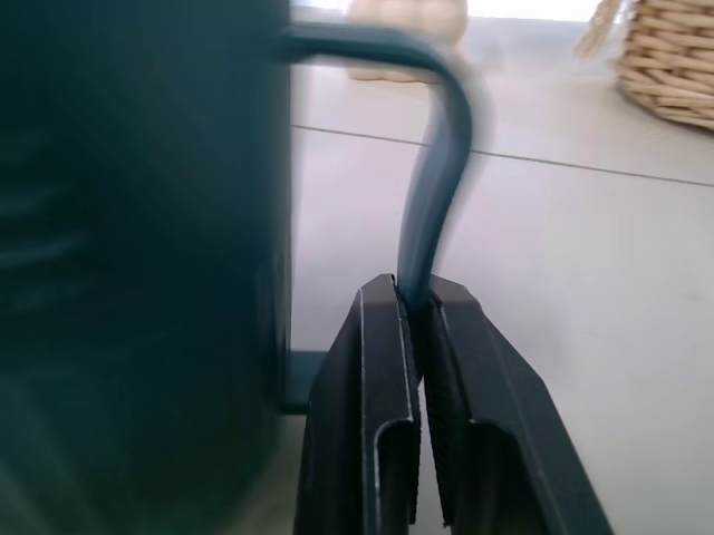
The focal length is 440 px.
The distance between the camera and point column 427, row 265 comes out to 7.7cm.
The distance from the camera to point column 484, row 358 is 6.5cm.
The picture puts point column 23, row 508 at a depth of 6.5cm.
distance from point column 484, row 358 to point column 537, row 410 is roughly 1.0cm
